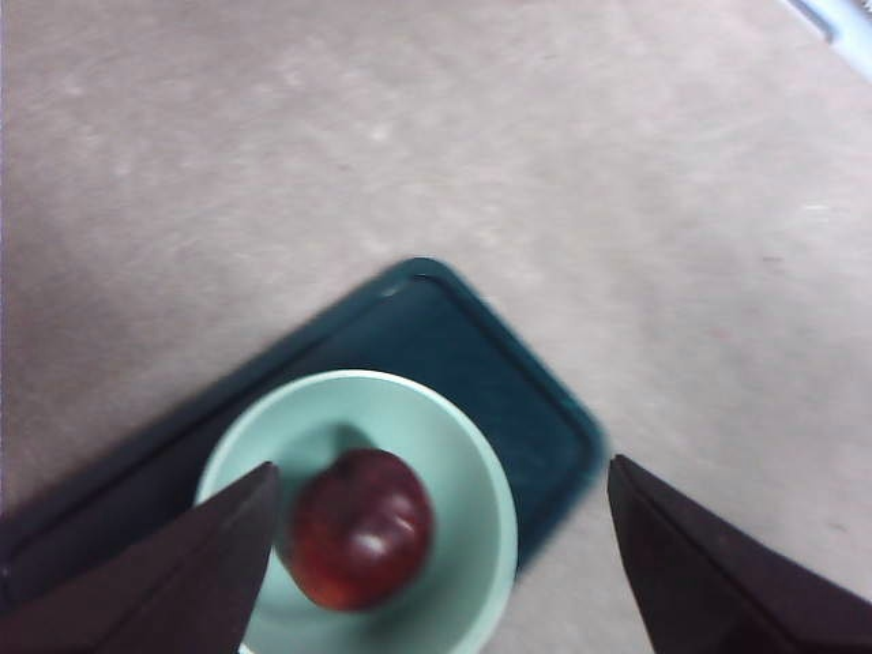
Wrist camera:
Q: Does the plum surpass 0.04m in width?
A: yes
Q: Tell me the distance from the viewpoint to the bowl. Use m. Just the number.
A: 0.276
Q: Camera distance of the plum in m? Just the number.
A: 0.251
